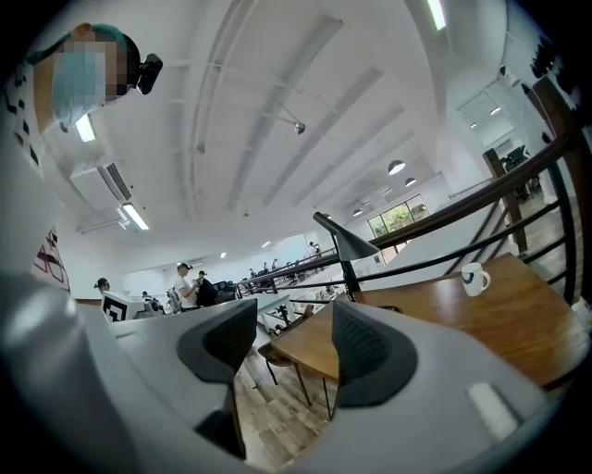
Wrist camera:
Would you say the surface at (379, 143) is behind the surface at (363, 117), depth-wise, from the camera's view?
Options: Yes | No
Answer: Yes
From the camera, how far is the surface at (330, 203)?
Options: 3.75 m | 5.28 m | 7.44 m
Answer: 7.44 m
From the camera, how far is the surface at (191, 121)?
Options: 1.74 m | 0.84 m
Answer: 1.74 m
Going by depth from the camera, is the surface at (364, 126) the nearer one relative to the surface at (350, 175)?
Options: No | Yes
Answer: Yes
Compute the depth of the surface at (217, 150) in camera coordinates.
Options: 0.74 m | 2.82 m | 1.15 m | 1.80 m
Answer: 2.82 m
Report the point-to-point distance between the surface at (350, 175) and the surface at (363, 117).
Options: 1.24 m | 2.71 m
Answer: 2.71 m
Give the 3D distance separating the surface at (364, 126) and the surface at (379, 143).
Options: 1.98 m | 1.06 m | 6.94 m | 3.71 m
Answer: 1.06 m
